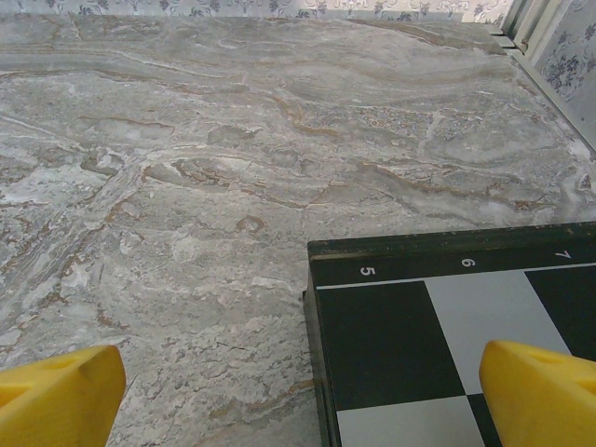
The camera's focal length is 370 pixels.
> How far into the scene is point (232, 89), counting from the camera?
28.1 cm.
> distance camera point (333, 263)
13.7 cm.
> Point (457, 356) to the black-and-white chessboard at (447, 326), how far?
1.0 cm.
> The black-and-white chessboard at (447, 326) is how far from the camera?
12.3 cm.
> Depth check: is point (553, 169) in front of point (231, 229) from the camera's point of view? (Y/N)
N.
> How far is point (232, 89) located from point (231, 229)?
13.7 cm.
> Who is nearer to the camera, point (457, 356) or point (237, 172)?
Point (457, 356).
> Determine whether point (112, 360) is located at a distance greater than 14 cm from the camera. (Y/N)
N.
